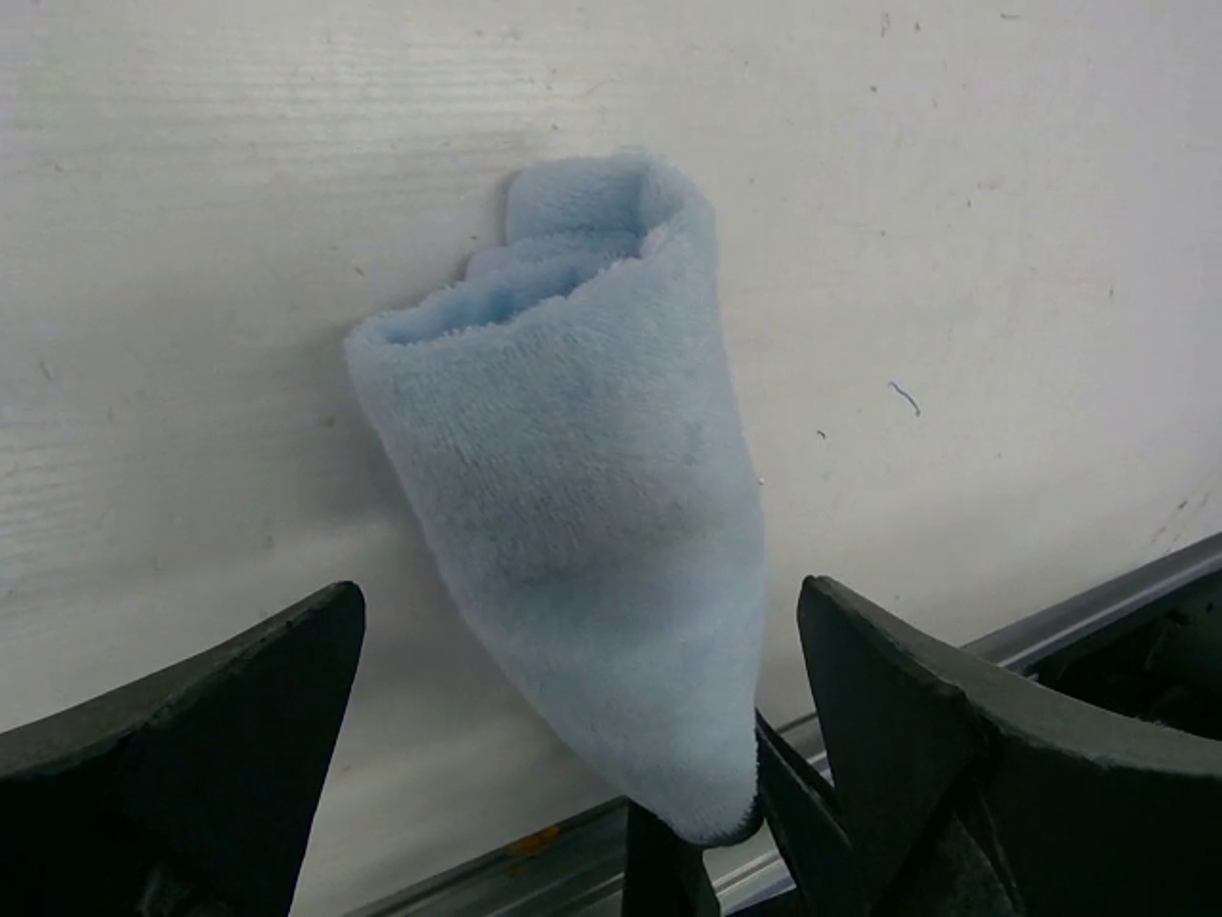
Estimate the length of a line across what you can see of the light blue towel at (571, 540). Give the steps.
Physical size ≈ 16.3 cm
Edges: (513, 184), (611, 781)
Size in pixels = √((611 − 513)² + (781 − 184)²) = 605 px
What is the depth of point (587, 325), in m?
0.138
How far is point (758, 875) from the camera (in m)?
0.302
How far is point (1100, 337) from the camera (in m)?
0.351
